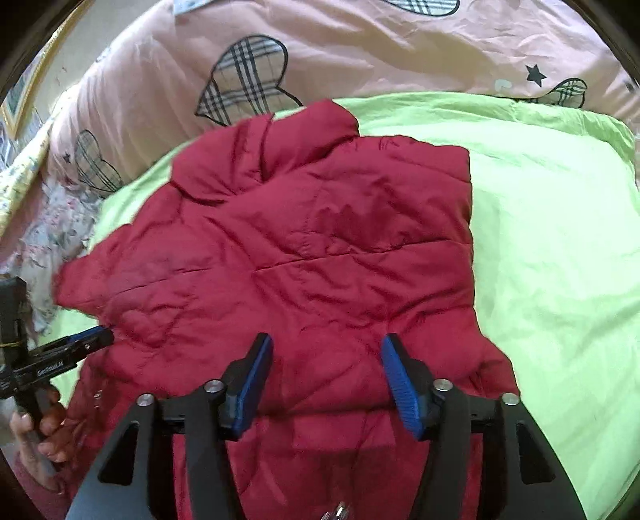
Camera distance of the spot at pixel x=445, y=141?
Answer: approx. 24.3 cm
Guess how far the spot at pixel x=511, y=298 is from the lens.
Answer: approx. 13.9 cm
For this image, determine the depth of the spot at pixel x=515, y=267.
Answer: approx. 14.8 cm
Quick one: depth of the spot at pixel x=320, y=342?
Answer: approx. 13.1 cm
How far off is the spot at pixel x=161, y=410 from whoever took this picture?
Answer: approx. 6.2 cm
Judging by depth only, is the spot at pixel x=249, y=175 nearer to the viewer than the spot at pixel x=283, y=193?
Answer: no
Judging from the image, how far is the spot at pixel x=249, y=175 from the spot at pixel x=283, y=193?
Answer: approx. 11.8 cm
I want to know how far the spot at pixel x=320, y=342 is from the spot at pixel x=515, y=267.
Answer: approx. 15.6 cm
